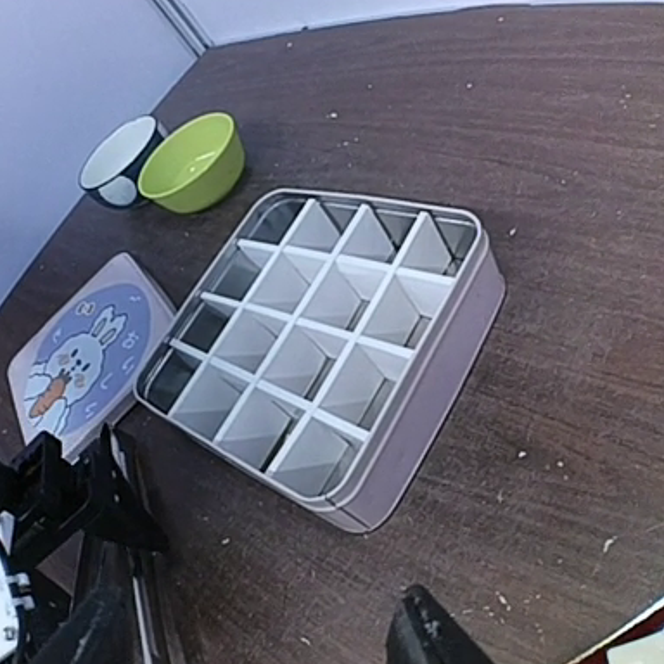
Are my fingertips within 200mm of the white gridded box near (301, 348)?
no
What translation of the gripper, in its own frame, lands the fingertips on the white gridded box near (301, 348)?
30mm to the right, 77mm down, 243mm forward
